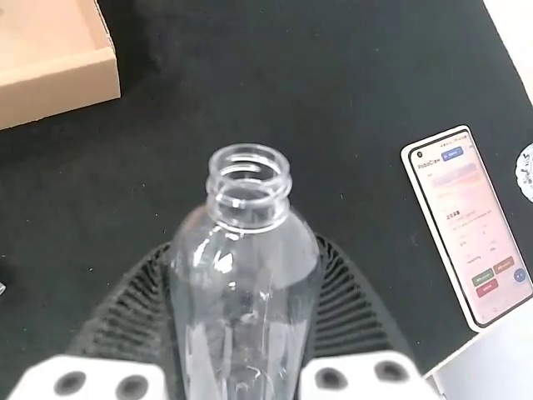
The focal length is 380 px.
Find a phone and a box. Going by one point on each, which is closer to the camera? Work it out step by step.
Phone: pixel (465, 220), depth ~ 30.8 cm
Box: pixel (51, 70), depth ~ 20.2 cm
Depths: 20.2 < 30.8
Closer: box
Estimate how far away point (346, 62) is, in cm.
30.5
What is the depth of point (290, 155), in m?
0.280
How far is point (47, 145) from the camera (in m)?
0.238
